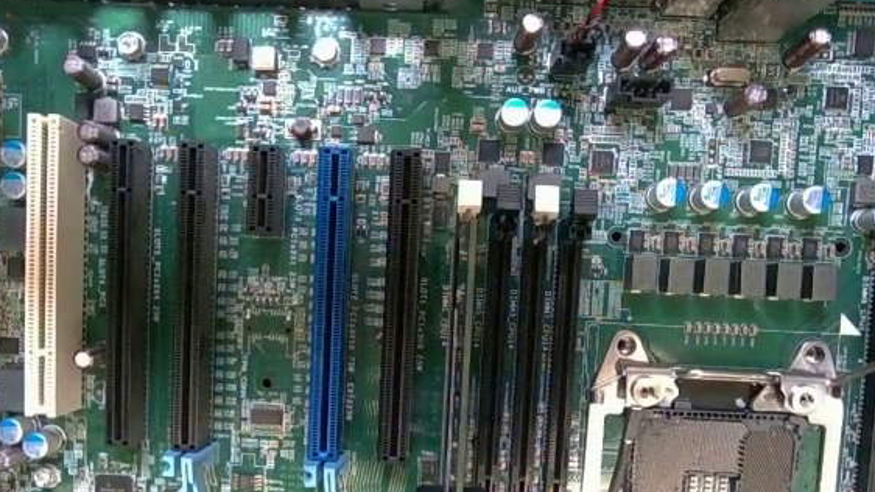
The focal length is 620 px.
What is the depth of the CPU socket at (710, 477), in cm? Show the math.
True span ≈ 7.7 cm
Edge pixels: (581, 470), (836, 484)
Span in the image = √((836 - 581)² + (484 - 470)²) = 255 px
Distance from the camera = focal length × true span / span in the image = 620 × 7.7 / 255 = 18.7 cm
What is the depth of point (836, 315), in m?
0.181
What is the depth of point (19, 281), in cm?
18.6
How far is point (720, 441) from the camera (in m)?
0.182
